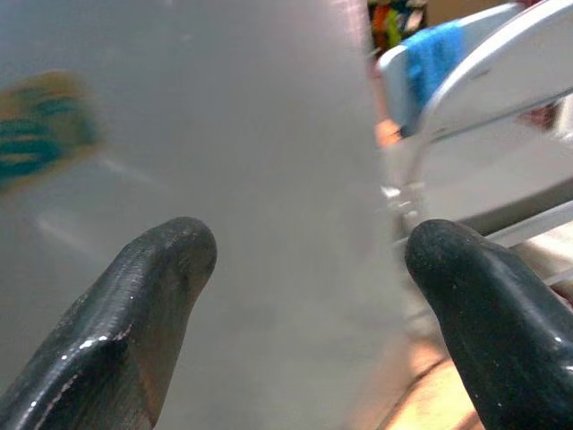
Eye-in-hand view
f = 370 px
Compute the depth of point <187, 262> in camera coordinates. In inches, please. 3.4
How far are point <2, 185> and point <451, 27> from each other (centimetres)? 83.1
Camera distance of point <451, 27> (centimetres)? 74.8
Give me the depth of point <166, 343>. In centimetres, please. 7.3
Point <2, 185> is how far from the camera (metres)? 0.186
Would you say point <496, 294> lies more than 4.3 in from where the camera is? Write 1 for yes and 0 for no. 0
